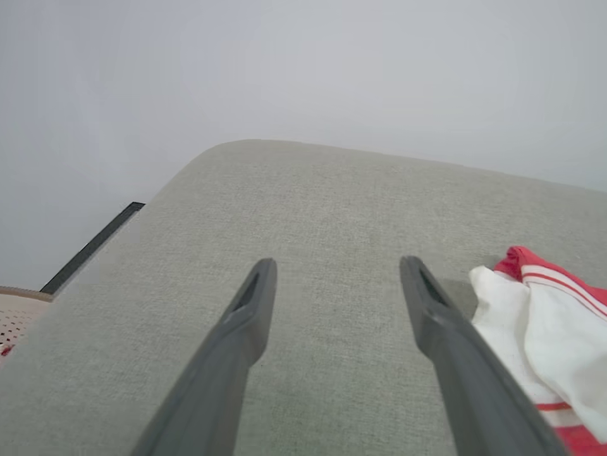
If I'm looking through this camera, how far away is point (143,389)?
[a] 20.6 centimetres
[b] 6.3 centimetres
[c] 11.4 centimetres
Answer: a
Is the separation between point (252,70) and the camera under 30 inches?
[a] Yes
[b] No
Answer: a
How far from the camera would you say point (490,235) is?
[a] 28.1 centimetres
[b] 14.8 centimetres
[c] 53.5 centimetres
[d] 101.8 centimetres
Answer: a
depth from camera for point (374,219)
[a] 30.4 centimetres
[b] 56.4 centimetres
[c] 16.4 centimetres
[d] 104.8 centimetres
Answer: a
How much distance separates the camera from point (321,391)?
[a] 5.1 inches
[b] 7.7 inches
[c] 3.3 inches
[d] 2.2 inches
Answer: b
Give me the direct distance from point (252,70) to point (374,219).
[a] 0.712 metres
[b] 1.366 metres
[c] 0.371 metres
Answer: c
